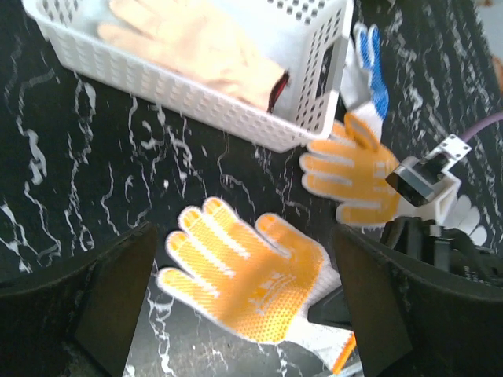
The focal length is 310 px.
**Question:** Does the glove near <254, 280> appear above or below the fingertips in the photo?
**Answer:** below

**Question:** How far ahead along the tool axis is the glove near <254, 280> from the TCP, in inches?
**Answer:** 2.3 in

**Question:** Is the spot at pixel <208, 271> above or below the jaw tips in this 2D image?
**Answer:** below

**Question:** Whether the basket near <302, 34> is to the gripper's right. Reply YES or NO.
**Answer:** YES

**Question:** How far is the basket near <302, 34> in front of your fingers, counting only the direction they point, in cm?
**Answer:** 36.7 cm

